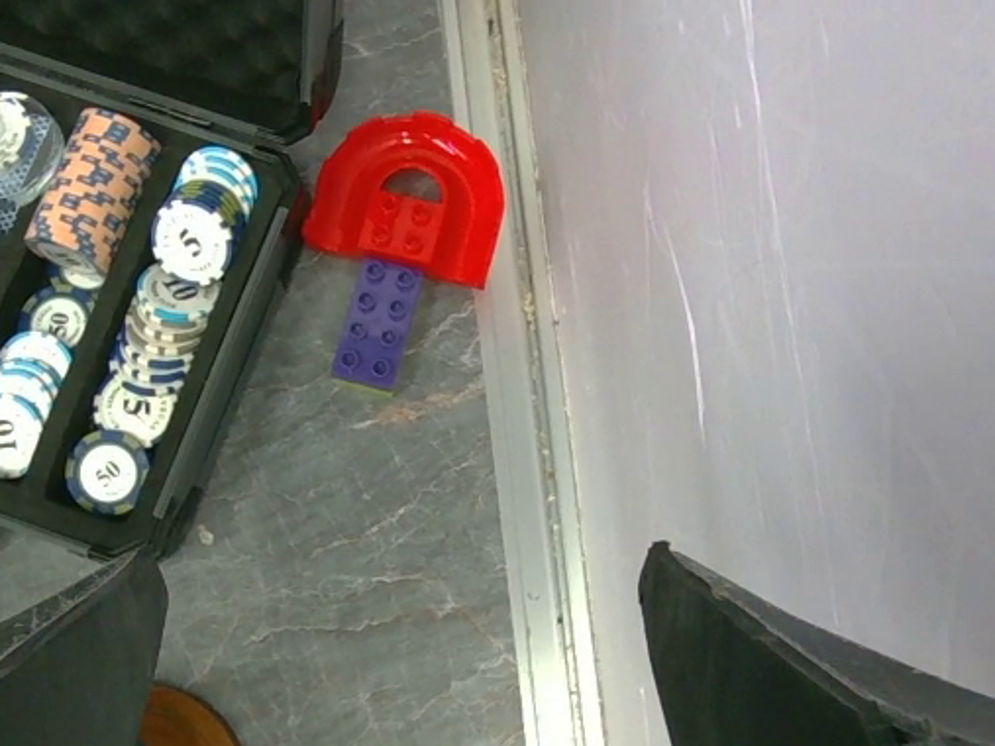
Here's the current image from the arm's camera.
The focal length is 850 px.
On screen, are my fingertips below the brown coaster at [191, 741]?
no
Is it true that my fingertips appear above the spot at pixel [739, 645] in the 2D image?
yes
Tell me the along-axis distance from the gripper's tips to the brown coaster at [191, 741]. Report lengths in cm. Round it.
7 cm
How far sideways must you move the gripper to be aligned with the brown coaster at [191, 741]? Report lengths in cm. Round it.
left: 10 cm
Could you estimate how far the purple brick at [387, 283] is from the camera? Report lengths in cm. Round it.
43 cm
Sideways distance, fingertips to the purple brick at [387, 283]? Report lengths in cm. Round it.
left: 1 cm
